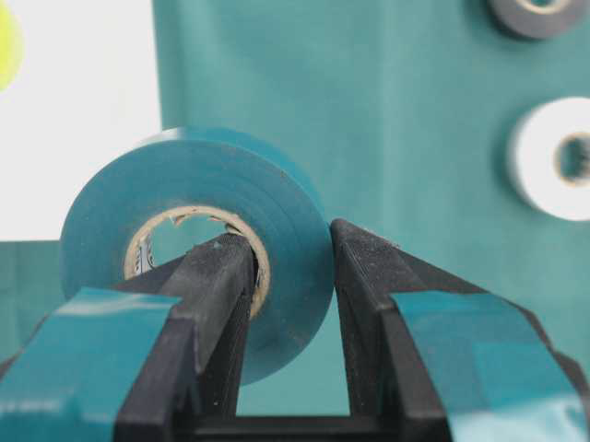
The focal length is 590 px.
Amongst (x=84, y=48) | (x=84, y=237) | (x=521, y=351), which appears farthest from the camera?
(x=84, y=48)

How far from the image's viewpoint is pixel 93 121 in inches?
15.02

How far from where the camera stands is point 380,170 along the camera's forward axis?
390 millimetres

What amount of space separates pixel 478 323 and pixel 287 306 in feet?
0.235

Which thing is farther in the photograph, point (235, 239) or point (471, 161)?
point (471, 161)

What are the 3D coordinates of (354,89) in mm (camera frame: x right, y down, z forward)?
(45, -83, 384)

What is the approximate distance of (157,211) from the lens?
14.4cm

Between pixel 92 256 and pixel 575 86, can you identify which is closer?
pixel 92 256

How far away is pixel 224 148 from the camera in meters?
0.138

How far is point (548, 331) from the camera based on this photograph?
404mm

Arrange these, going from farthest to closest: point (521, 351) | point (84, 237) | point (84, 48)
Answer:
point (84, 48) → point (84, 237) → point (521, 351)

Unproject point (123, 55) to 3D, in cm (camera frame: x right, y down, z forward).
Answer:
(-10.5, -10.3, 37.7)

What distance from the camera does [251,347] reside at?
15.8 cm

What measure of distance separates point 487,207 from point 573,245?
0.216 ft

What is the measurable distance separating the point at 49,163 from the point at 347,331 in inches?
12.09

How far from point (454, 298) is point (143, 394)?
5.1 centimetres

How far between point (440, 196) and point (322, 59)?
0.120m

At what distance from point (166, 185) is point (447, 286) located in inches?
2.81

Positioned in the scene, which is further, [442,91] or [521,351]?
[442,91]

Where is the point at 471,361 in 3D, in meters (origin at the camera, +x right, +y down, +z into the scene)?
(0.024, 0.019, 0.076)

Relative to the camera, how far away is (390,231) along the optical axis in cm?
39.5

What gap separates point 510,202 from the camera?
0.394m

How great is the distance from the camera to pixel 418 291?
10.5cm
